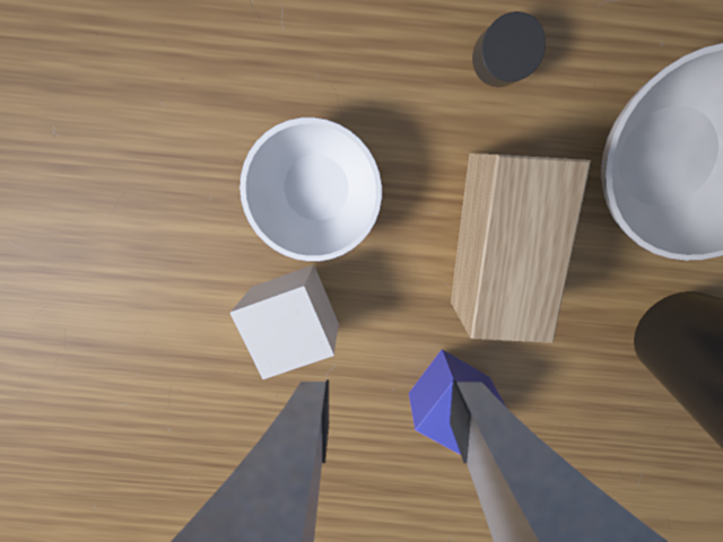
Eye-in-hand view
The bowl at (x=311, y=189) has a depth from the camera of 10 in.
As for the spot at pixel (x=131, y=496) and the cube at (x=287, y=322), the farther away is the spot at pixel (x=131, y=496).
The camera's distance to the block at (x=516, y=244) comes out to 8 in.
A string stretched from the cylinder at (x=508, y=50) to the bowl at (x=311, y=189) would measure 5 in.
